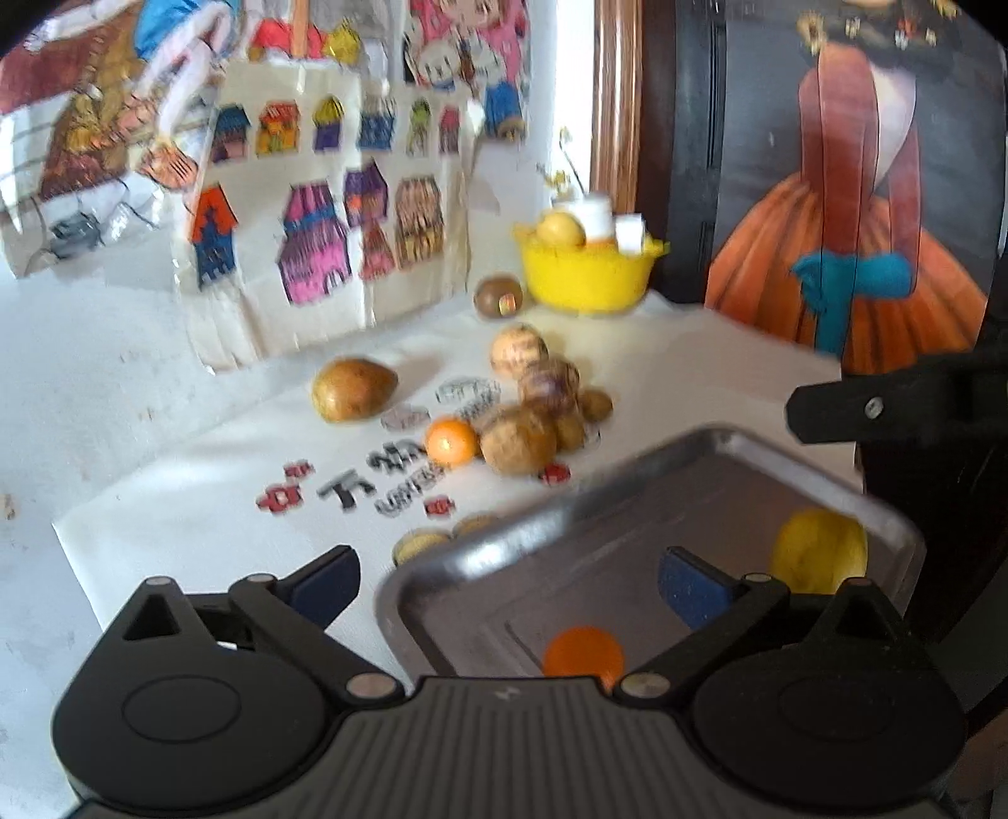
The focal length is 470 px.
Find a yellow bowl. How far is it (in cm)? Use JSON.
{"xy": [589, 278], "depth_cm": 54.6}
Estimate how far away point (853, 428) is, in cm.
10.8
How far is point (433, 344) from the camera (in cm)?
50.4
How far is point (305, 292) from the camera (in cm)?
38.5
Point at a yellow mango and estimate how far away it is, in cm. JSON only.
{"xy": [819, 552], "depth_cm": 17.9}
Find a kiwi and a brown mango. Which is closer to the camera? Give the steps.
Kiwi: at (499, 297), depth ≈ 55.7 cm
Brown mango: at (353, 389), depth ≈ 33.4 cm
Compare the depths: 33.4 < 55.7
Closer: brown mango
